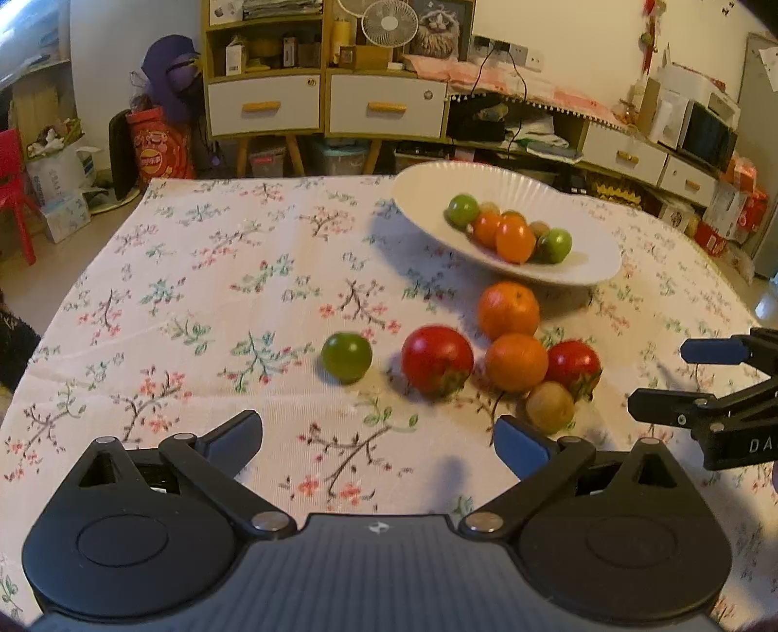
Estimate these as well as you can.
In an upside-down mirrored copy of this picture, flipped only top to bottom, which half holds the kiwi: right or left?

Right.

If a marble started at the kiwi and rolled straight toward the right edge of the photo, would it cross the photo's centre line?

No.

